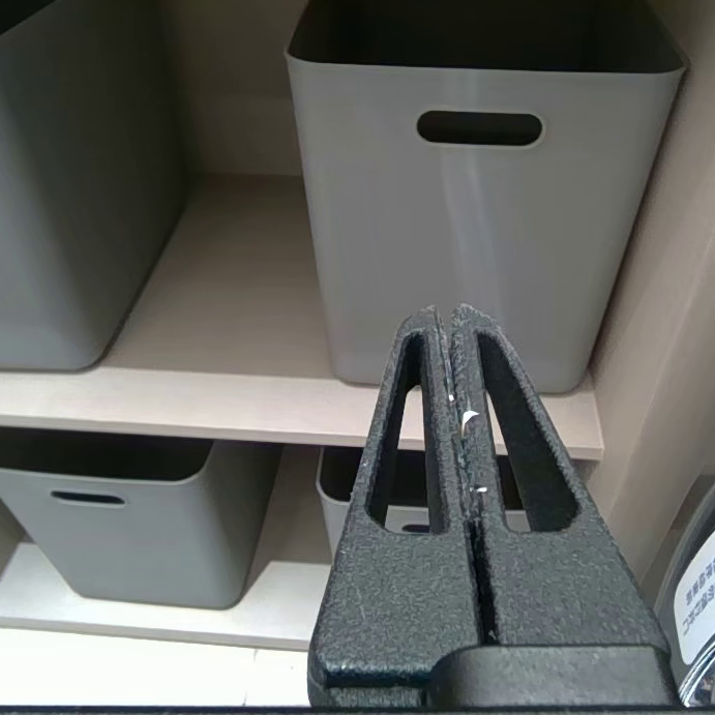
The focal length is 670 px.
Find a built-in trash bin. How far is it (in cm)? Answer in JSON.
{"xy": [138, 507], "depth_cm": 70.5}
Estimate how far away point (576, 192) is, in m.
0.459
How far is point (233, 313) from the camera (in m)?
0.691
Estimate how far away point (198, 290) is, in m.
0.715
